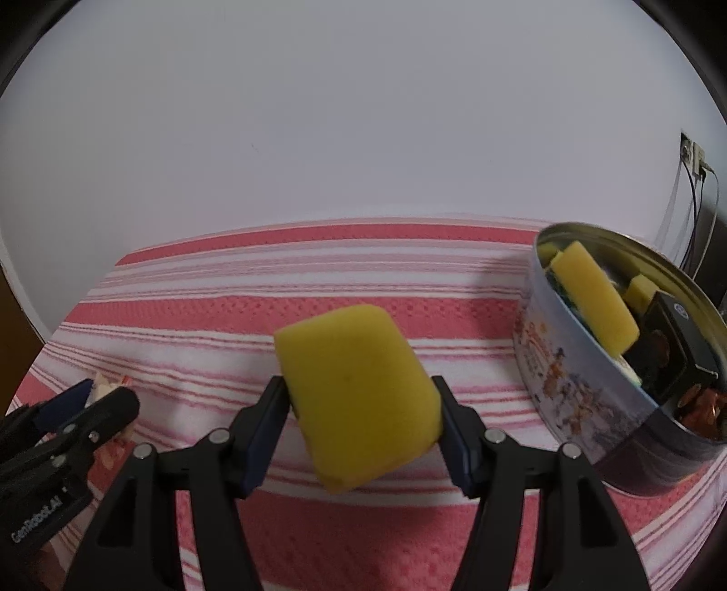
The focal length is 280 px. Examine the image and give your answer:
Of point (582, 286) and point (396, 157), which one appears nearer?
point (582, 286)

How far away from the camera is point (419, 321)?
220 millimetres

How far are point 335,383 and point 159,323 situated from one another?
9.99 inches

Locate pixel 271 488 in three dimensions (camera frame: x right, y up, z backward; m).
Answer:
(-0.046, -0.097, -0.126)

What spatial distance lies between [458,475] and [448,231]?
0.332 meters

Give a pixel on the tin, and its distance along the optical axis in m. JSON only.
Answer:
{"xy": [568, 387], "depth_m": 0.110}

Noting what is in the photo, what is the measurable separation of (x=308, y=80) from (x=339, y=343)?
0.371 metres

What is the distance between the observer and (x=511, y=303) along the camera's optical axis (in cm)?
22.7

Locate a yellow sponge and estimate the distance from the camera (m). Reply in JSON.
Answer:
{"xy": [360, 399], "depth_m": 0.094}

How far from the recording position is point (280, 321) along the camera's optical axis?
0.232 metres

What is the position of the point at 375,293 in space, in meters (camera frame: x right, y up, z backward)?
(0.018, 0.016, -0.253)

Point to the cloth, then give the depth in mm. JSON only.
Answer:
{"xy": [273, 281], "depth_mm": 285}

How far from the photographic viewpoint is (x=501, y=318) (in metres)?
0.212

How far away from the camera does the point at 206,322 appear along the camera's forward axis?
0.794 feet

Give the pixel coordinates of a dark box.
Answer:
(677, 346)

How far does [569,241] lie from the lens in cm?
21.5

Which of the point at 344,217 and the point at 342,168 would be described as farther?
the point at 344,217

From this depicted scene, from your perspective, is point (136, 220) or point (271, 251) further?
point (136, 220)

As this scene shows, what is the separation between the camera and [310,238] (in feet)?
1.181

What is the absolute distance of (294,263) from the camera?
1.016 ft

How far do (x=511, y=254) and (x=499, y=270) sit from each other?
50 millimetres
